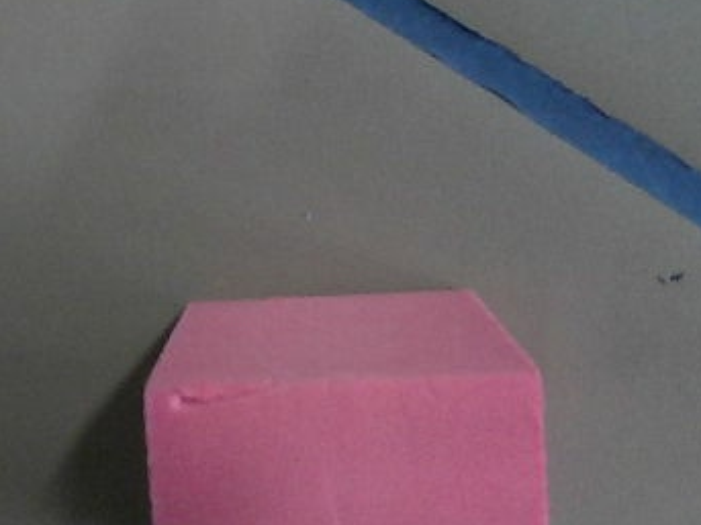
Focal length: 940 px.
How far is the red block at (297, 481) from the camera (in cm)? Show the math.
Actual size: about 6.2 cm
Opposite edges: (151, 488), (547, 471)
Apparent size = sqrt((547 - 151)^2 + (488 - 471)^2) = 396 px
Distance = focal length * actual size / apparent size = 940 * 6.2 / 396 = 14.7 cm
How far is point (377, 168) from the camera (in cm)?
20.3
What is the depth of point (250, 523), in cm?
14.9
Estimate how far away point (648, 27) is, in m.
0.199
